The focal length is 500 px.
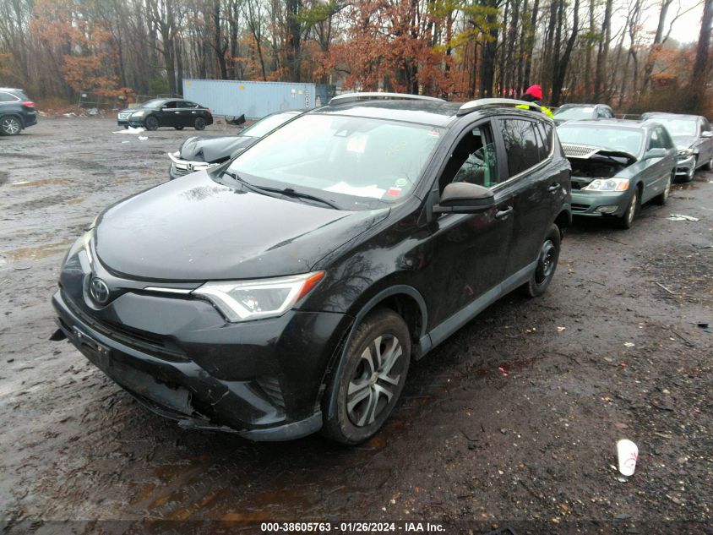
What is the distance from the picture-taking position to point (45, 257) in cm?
582

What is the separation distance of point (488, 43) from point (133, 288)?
2436 centimetres

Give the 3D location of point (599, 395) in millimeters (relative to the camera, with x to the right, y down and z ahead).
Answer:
(1706, 896, 3539)

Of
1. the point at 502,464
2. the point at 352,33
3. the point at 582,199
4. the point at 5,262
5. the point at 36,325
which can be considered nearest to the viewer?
the point at 502,464

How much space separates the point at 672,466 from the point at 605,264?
13.6ft

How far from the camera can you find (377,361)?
282cm

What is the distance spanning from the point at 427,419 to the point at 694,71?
109 ft

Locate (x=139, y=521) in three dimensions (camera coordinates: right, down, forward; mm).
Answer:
(-996, 1165, 2317)

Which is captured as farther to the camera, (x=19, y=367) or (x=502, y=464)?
(x=19, y=367)

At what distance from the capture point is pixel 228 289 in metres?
2.29

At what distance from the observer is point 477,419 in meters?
3.19

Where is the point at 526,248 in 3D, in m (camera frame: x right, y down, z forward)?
(1.50, -0.16, 4.43)

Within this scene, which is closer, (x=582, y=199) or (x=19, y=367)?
(x=19, y=367)

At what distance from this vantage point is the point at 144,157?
1457 cm

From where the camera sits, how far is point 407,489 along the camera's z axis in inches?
102

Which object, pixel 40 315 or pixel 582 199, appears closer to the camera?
pixel 40 315

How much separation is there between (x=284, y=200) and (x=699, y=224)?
8.54m

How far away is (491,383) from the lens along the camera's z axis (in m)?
3.64

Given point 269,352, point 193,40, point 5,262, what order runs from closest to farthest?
1. point 269,352
2. point 5,262
3. point 193,40

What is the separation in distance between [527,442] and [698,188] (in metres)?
12.1

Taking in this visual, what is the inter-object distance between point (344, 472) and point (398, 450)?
0.36m

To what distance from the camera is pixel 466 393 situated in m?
3.49

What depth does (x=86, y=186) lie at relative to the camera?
10.1 m
